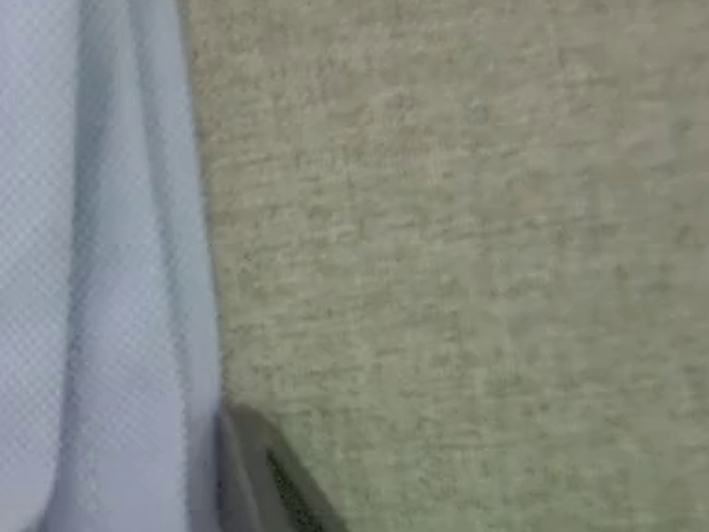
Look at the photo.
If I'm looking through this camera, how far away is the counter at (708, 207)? About 106 millimeters from the camera.
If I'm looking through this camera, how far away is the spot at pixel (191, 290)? About 94 millimeters from the camera.
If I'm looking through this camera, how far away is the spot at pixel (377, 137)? About 101 millimeters from the camera.
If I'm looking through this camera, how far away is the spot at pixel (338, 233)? About 99 millimeters from the camera.
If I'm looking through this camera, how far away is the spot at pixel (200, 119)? About 98 millimeters from the camera.
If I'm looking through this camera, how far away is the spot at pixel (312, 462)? About 95 millimeters from the camera.
